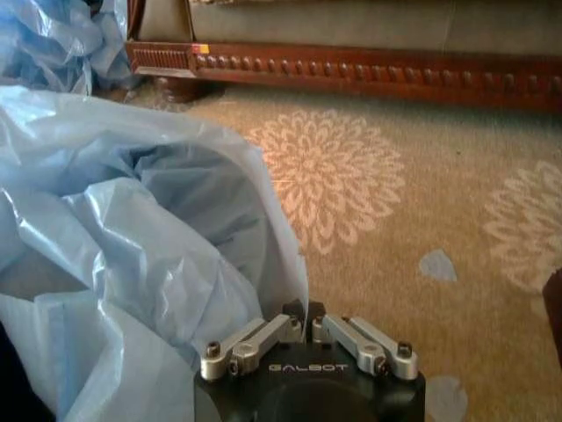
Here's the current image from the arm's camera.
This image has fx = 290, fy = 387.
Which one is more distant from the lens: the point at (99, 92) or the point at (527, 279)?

The point at (99, 92).

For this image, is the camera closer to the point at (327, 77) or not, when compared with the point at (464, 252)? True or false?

False.

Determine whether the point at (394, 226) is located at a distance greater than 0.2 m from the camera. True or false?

True.

